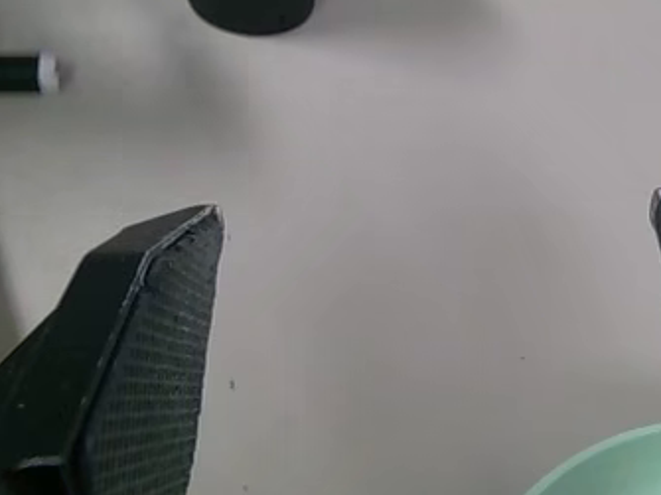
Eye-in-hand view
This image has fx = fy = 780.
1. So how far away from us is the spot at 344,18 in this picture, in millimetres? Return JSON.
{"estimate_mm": 331}
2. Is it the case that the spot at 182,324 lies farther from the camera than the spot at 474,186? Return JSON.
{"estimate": false}
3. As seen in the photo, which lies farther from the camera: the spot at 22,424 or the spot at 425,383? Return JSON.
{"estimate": "spot at 425,383"}
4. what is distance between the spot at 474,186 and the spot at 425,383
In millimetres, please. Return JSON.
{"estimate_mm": 84}
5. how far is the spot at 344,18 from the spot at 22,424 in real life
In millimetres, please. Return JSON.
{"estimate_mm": 293}
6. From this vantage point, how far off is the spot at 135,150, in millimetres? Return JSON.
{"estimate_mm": 262}
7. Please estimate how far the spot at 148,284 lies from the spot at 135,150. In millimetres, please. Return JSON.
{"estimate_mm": 196}
